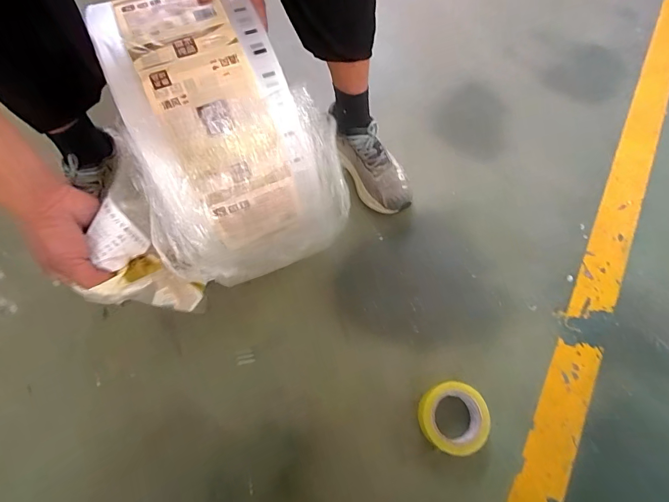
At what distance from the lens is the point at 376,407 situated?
2.203 ft

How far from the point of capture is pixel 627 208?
79.2cm

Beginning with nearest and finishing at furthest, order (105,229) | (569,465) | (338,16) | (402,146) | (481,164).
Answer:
(105,229)
(338,16)
(569,465)
(481,164)
(402,146)

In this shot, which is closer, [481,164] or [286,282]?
[286,282]

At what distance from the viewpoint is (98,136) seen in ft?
2.426

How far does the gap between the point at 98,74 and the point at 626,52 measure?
48.15 inches

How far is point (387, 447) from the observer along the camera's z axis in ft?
2.112

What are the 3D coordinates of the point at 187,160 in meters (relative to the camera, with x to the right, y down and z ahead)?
(-0.160, -0.099, 0.432)

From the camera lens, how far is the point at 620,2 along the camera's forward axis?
104.9 cm

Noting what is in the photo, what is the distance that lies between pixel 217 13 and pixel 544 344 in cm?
74.1

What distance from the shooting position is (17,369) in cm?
69.4

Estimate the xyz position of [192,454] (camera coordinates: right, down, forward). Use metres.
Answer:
(-0.228, 0.333, 0.641)

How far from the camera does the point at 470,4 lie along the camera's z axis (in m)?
1.056

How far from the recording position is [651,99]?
88.0 cm

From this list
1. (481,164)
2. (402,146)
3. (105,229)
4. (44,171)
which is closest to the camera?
(44,171)

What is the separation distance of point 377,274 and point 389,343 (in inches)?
5.39

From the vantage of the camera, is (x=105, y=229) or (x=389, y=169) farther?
(x=389, y=169)

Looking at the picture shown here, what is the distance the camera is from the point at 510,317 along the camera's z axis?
2.364 ft

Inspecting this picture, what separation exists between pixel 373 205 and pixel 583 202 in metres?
0.465

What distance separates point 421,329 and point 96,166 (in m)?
0.672

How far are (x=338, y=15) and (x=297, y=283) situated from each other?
46.4 centimetres

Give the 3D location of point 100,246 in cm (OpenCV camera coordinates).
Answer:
(-26.1, -0.5, 45.1)

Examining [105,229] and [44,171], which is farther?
[105,229]
